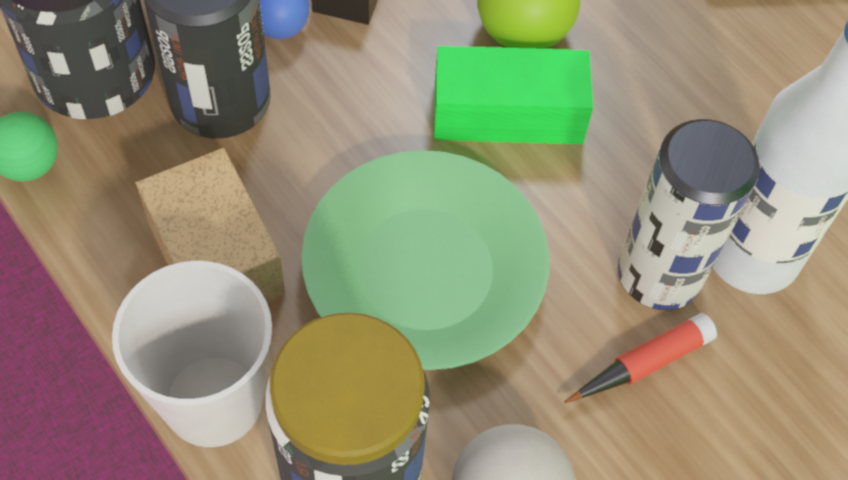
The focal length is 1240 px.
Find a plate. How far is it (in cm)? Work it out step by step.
Pixel: (429, 254)
Edges: (321, 199), (537, 309)
Apparent size = sqrt((537 - 321)^2 + (309 - 199)^2) = 242 px
Actual size ≈ 14.7 cm
Distance = focal length * actual size / apparent size = 1240 * 14.7 / 242 = 75.3 cm
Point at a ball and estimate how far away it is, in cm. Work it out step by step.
Pixel: (26, 146)
Edges: (28, 180), (29, 113)
Apparent size = sqrt((29 - 28)^2 + (180 - 113)^2) = 67 px
Actual size ≈ 4.1 cm
Distance = focal length * actual size / apparent size = 1240 * 4.1 / 67 = 75.9 cm
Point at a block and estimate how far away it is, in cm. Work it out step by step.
Pixel: (512, 95)
Edges: (434, 92), (592, 97)
Apparent size = sqrt((592 - 434)^2 + (97 - 92)^2) = 158 px
Actual size ≈ 9.9 cm
Distance = focal length * actual size / apparent size = 1240 * 9.9 / 158 = 77.7 cm
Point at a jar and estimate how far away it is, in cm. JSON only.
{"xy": [348, 402], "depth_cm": 56.3}
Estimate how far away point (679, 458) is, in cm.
70.9
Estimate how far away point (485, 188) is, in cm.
77.3
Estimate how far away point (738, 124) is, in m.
0.823
